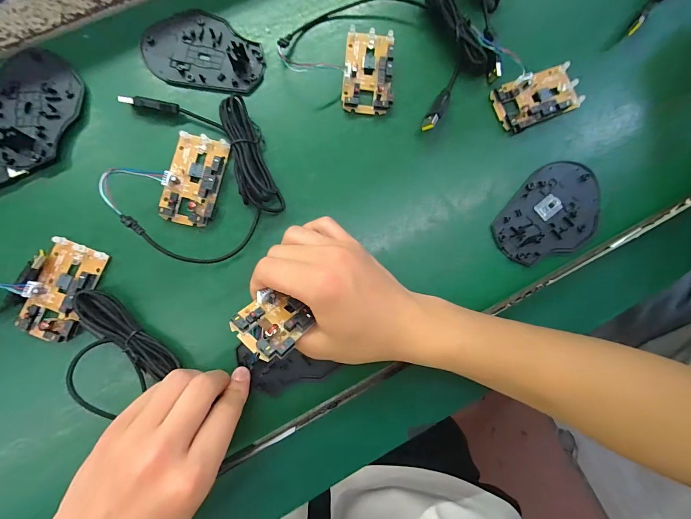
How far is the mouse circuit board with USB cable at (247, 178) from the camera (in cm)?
25.4
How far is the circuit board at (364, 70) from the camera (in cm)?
29.3
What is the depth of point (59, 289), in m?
0.241
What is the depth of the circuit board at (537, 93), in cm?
29.7
